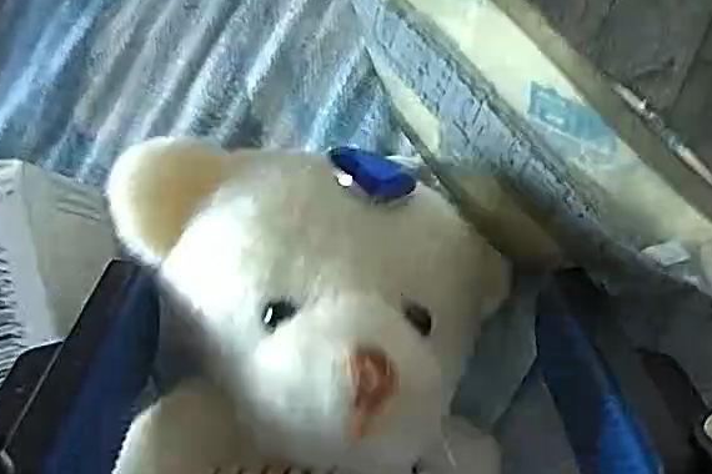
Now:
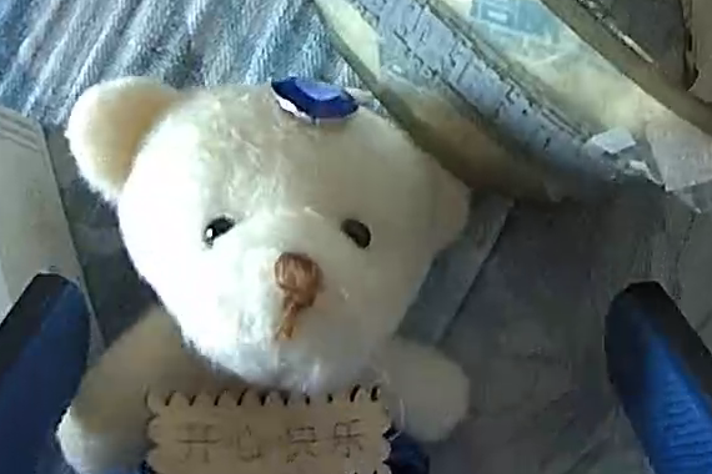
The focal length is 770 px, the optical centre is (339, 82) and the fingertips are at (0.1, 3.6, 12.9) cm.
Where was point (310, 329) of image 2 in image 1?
[380, 426]
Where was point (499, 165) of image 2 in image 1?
[552, 255]
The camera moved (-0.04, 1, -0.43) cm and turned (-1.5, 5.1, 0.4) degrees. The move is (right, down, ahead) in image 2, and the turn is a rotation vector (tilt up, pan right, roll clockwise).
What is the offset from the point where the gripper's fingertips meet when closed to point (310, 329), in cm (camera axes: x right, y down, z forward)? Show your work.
Match in image 1: (380, 426)
Lens distortion: too large to triangulate
Estimated depth ≈ 9.8 cm
Right of the camera ≈ -0.4 cm
Down from the camera ≈ 3.3 cm
Offset = (right, down, depth) − fingertips = (-0.4, 3.3, 9.8) − (0.1, 3.6, 12.9) = (-0.5, -0.3, -3.1) cm
Would closing now pinch that exact spot? maybe
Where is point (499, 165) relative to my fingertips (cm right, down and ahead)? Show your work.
Match in image 1: (552, 255)
Lens distortion: too large to triangulate
Estimated depth ≈ 12.6 cm
Right of the camera = (x − centre x) × depth / focal length = (499 − 339) × 12.6 / 770 = 2.6 cm
Down from the camera = (y − centre y) × depth / focal length = (165 − 82) × 12.6 / 770 = 1.4 cm
Offset = (right, down, depth) − fingertips = (2.6, 1.4, 12.6) − (0.1, 3.6, 12.9) = (2.5, -2.2, -0.3) cm
Would closing now pinch that exact spot? no
